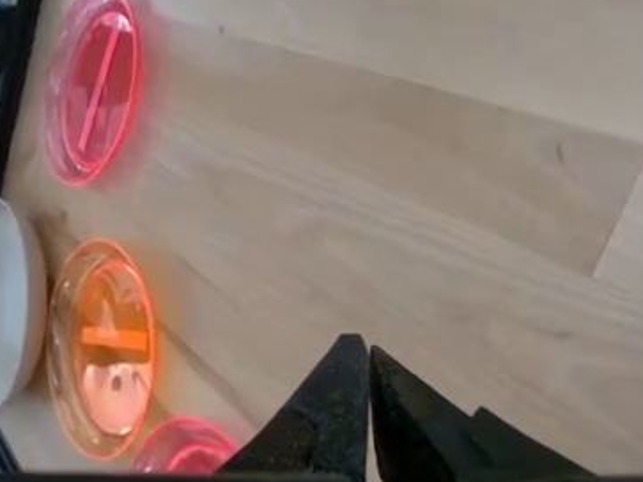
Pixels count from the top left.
> Estimate how far pixel (624, 337) lies from pixel (509, 229) in the physical scene. No need to be exact. Tell me briefly.
~56 mm
> Guess how far pixel (7, 374) is from the lens. No need to be exact. Tell me briefly.
About 514 mm.
> Checking: how far is pixel (466, 254) from my camera right now? No need to be exact. Tell me briefly.
236 mm.
> At what distance from the camera does pixel (624, 337) appear? No need to be exact. Tell me briefly.
That's 196 mm.
> how far away is pixel (638, 248) from the camera in this shot
No need to be exact. Tell me briefly.
About 195 mm.
> Give me the range from the camera to pixel (585, 116). No need to be exact. Tell me briefly.
Maybe 210 mm.
> How far is pixel (457, 202) from pixel (585, 116)? No need to be exact. Tell me briefly.
It comes to 57 mm.
